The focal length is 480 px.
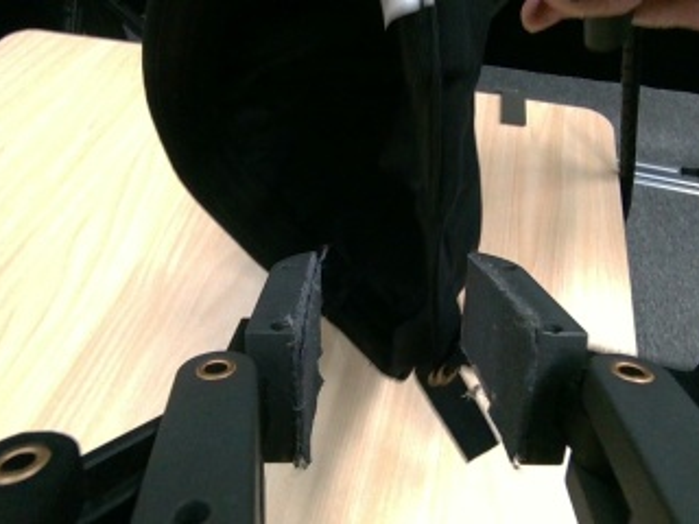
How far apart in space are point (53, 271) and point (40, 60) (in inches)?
10.95

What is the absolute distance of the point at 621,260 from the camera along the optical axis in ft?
1.048

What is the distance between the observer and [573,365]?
0.075 meters

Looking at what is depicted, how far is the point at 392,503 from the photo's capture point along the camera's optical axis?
232 millimetres

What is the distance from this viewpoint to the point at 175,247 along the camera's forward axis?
32.6 cm

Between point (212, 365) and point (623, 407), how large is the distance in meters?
0.057

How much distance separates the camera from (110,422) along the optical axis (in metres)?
0.255

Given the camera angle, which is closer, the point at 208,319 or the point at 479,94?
the point at 208,319

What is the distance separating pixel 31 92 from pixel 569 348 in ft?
1.690

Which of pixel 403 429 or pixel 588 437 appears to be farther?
pixel 403 429

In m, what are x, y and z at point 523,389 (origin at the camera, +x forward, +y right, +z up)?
(0.080, 0.029, -0.022)

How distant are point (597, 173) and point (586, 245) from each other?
78 mm

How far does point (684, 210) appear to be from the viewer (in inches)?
50.72

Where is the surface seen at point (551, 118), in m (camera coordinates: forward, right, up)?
(0.410, 0.176, 0.124)

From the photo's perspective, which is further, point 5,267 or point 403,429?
point 5,267

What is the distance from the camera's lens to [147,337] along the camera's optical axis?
285mm

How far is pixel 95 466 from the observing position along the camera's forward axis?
0.061m

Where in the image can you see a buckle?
(440, 378)
